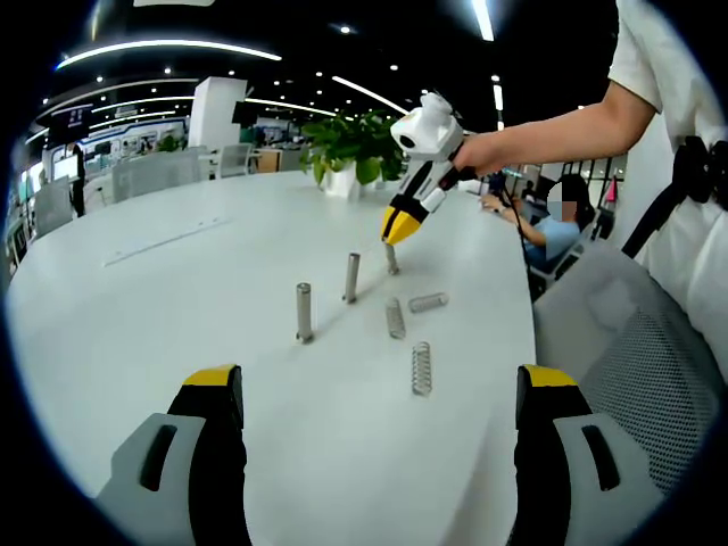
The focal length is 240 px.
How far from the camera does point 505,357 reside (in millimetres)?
225

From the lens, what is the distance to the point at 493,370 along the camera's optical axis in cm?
20.7

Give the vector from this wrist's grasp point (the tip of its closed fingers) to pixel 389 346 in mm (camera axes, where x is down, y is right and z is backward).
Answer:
(19, 11, -108)

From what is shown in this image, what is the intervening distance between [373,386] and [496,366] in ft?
0.432

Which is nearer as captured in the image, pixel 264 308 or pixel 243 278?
pixel 264 308

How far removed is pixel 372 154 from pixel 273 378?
2.127ft

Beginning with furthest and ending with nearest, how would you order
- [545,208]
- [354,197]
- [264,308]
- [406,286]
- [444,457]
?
1. [545,208]
2. [354,197]
3. [406,286]
4. [264,308]
5. [444,457]

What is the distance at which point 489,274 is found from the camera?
41.4 cm

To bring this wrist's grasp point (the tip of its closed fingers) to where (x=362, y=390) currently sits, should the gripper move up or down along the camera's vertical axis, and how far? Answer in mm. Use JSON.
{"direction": "down", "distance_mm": 41}

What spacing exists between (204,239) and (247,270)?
15.2cm

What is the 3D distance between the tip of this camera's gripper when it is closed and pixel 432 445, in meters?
0.083

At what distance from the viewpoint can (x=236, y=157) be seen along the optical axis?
8.228 feet

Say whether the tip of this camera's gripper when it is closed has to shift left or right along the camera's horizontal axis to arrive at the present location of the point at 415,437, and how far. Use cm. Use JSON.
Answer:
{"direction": "right", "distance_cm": 2.7}

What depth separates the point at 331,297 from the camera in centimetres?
28.0

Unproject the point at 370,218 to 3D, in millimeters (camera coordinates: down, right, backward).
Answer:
(-117, -9, -587)

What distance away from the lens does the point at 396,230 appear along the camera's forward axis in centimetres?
30.5

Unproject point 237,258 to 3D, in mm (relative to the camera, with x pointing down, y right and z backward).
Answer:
(-11, -203, -318)

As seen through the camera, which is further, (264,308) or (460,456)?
(264,308)

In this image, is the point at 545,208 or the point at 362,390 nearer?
the point at 362,390

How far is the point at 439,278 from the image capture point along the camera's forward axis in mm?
368

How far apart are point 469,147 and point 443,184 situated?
66 millimetres

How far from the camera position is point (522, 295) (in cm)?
36.1

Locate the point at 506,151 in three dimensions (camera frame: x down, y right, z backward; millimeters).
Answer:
(-152, 176, -260)

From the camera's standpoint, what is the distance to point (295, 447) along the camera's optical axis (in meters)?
0.120

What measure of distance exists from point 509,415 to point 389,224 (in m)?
0.274

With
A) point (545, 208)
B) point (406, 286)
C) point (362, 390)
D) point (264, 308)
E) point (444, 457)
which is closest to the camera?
point (444, 457)

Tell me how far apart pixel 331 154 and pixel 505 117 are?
18.170ft
